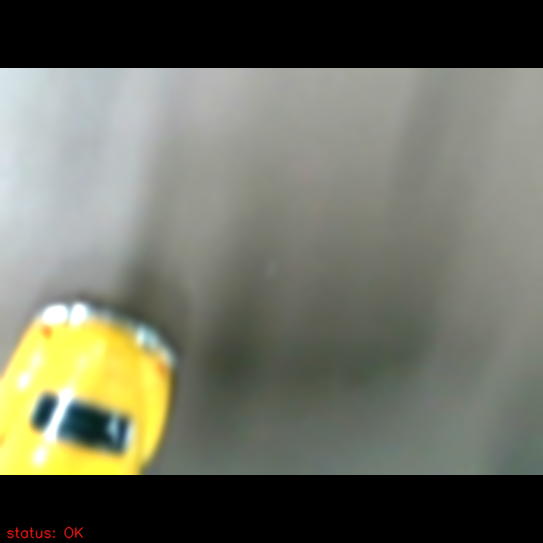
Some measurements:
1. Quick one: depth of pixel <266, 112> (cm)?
19.3 centimeters.
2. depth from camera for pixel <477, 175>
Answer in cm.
20.8 centimeters.
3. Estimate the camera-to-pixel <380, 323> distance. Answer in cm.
21.3 centimeters.
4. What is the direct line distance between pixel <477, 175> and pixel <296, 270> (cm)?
5.8 centimeters.
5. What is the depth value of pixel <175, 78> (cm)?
18.6 centimeters.
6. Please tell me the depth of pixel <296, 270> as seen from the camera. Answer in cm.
20.4 centimeters.
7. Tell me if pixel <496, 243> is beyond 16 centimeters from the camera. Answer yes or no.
Yes.
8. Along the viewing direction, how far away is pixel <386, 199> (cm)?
20.4 centimeters.
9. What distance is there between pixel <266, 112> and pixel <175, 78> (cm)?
2.7 centimeters.
